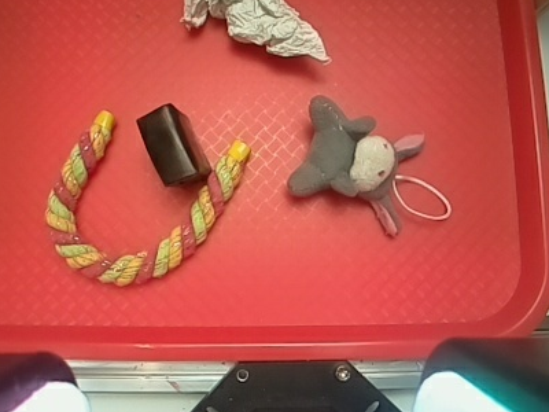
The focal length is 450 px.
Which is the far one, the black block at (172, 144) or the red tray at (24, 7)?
red tray

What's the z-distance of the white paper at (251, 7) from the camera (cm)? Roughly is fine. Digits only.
30

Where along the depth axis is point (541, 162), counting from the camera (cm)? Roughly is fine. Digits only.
30

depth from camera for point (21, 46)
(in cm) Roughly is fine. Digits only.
30

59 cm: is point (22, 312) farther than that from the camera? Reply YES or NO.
NO

